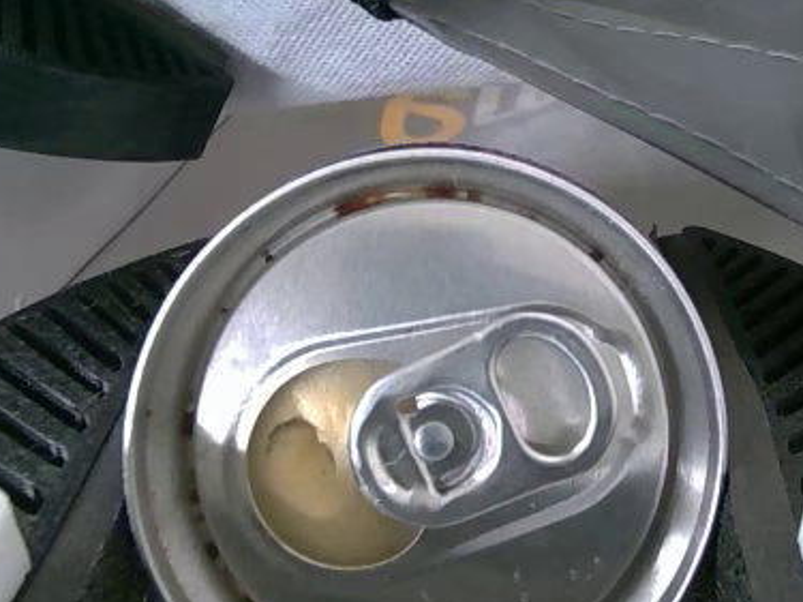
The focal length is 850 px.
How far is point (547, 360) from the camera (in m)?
0.080
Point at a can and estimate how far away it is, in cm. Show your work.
Location: (425, 448)
Opposite edges: (125, 431), (722, 431)
Apparent size = 722 - 125 = 597 px
True size ≈ 5.5 cm
Depth = focal length × true size / apparent size = 850 × 5.5 / 597 = 7.8 cm
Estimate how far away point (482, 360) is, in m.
0.080
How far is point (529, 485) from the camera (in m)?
0.078
